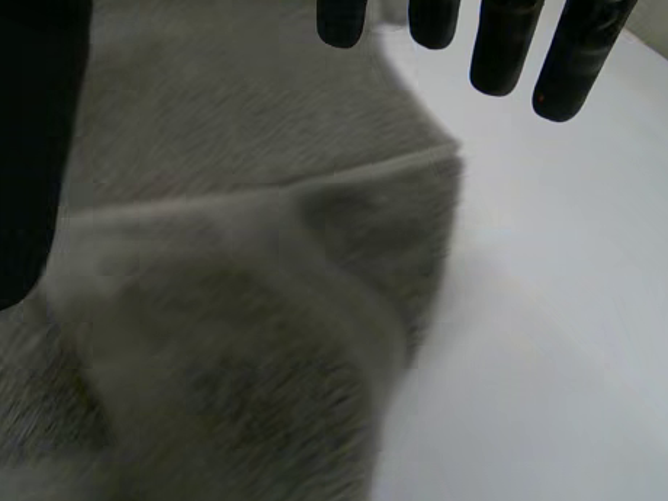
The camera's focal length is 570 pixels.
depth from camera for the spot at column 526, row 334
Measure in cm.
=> 26.3 centimetres
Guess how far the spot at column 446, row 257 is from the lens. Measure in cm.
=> 27.3 centimetres
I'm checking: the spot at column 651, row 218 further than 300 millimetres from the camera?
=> yes
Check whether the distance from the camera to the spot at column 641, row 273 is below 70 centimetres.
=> yes
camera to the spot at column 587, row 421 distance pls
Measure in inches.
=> 9.7 inches
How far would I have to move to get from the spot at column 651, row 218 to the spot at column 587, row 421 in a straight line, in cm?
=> 18.6 centimetres
